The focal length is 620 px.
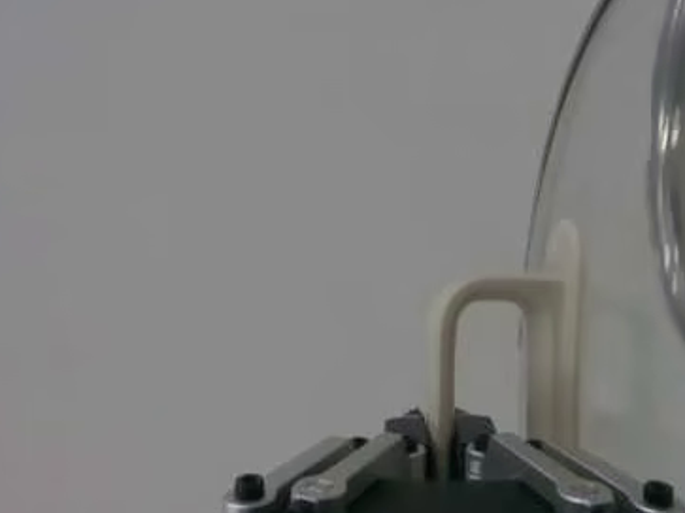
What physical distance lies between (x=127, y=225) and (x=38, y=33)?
8.09 inches

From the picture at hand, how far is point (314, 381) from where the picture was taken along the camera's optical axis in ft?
1.794

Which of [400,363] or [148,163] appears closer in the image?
[400,363]

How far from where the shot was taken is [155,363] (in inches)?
22.53

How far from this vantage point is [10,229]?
60.4 centimetres

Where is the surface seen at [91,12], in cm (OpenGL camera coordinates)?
(-23.3, 22.9, -61.5)

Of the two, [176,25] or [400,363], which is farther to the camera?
[176,25]

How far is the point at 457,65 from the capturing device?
558mm

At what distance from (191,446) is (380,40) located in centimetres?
40.0

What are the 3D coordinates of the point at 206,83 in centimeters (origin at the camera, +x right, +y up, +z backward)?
(-12.3, 15.9, -59.2)

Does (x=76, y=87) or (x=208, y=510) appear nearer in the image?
(x=208, y=510)

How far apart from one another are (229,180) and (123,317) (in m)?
0.156

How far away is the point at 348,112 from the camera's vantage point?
22.40 inches

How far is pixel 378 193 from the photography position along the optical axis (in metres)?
0.557

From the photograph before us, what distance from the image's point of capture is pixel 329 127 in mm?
570

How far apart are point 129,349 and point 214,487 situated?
0.471ft

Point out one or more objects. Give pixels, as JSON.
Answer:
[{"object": "glass", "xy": [618, 259]}]

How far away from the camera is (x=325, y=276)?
1.824 ft
